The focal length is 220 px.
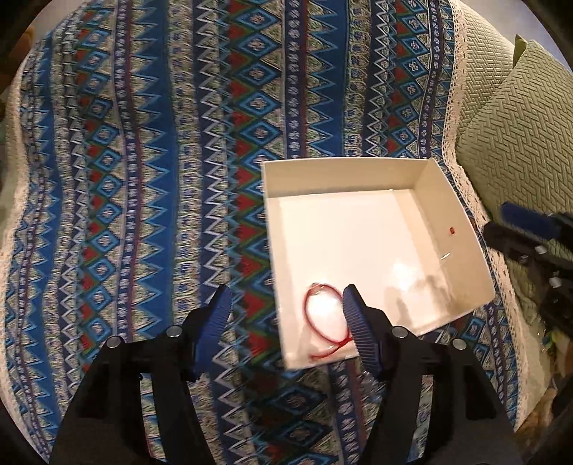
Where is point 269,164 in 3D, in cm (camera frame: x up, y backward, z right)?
(6.6, -20.4, -1.6)

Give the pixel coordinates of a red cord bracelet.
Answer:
[324, 322]

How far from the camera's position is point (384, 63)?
0.199 m

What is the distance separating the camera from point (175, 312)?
0.182 m

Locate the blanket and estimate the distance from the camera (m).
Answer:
(143, 179), 0.229 m

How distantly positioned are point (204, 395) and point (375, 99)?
15.07 inches

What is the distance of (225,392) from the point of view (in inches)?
5.89

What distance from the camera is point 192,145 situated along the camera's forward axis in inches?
9.21

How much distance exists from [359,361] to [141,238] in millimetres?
262

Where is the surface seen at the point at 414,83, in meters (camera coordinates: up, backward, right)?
(0.210, -0.217, 0.180)

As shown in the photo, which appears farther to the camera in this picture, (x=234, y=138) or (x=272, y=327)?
(x=234, y=138)

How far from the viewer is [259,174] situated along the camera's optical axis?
0.257m

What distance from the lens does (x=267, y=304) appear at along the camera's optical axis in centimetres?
19.1

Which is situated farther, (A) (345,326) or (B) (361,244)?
(B) (361,244)

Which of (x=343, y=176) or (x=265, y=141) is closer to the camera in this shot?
(x=343, y=176)

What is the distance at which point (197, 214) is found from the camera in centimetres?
23.3

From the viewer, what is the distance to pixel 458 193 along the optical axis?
0.261 m

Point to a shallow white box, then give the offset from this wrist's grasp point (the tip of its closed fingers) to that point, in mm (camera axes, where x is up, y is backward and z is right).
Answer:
(340, 165), offset (104, -82, 56)

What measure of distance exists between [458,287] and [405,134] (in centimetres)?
22.8

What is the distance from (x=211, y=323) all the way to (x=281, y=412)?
13.2 cm
